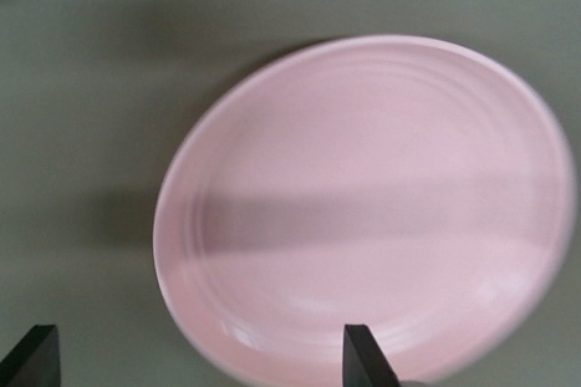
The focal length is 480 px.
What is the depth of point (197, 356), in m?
0.282
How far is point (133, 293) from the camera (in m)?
0.263
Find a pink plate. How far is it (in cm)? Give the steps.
Location: (380, 182)
Opposite edges: (155, 257), (572, 172)
Size in the image = √((572 - 155)² + (257 - 172)²) = 426 px
Actual size ≈ 19.5 cm
Distance from the camera = focal length · actual size / size in the image = 480 · 19.5 / 426 = 22.0 cm
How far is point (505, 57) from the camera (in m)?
0.226
